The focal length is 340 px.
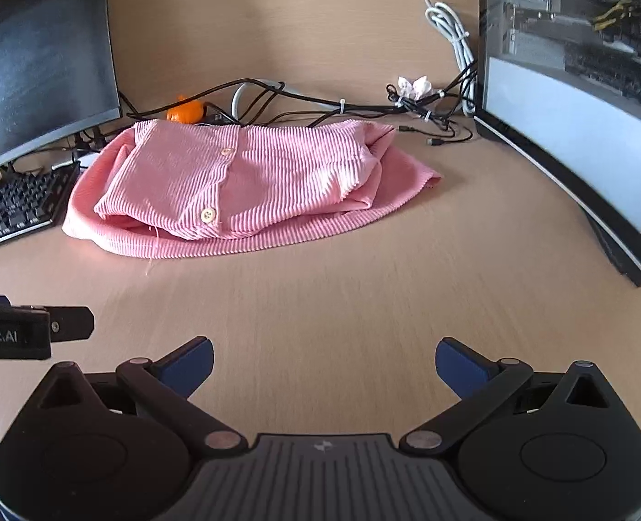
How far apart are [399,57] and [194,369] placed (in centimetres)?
52.9

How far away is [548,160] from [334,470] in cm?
37.8

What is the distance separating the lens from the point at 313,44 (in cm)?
45.4

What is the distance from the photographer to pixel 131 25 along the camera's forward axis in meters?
0.40

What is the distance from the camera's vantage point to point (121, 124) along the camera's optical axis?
0.49m

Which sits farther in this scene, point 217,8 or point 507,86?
point 217,8

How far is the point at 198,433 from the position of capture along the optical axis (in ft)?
0.19

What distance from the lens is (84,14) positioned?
290 mm

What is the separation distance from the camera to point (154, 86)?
0.48 m

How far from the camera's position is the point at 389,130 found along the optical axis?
15.35 inches

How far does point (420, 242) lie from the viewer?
26.4 centimetres

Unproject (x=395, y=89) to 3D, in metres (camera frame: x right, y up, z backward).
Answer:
(0.114, 0.262, -0.472)

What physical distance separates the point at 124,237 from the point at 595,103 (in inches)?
17.49

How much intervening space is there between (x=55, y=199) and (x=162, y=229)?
24.0cm

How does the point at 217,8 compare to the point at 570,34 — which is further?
the point at 217,8

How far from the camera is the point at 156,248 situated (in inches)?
10.69

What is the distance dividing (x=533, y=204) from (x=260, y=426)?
1.032ft

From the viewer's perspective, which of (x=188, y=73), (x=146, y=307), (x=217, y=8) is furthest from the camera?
(x=188, y=73)

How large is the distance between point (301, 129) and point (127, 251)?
0.741 feet

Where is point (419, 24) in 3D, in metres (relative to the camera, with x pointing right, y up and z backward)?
(0.152, 0.366, -0.425)

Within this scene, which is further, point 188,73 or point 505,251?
point 188,73

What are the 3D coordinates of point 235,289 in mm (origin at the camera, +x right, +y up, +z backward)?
(-61, -21, -241)

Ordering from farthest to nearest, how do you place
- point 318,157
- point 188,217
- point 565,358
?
1. point 318,157
2. point 188,217
3. point 565,358
